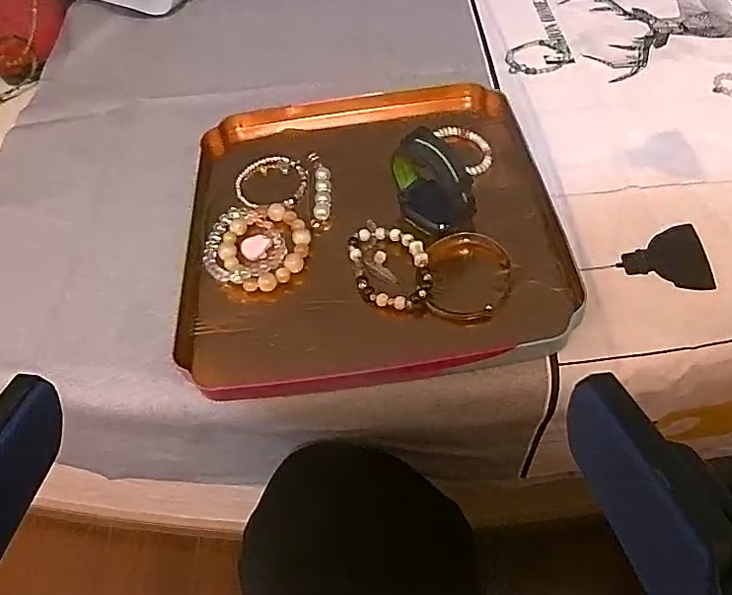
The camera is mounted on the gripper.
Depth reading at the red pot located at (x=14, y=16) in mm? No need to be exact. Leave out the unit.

542

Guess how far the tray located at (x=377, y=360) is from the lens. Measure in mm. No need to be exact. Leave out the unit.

365

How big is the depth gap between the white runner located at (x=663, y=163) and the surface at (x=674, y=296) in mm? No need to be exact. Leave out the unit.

66

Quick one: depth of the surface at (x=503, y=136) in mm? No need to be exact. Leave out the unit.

463

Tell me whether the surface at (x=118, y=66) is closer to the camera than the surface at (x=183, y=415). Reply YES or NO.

NO

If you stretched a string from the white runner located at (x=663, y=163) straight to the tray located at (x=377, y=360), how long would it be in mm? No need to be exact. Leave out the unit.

270

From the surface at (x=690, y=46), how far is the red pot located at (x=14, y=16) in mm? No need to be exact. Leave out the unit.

727

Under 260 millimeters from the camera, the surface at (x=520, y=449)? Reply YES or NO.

NO

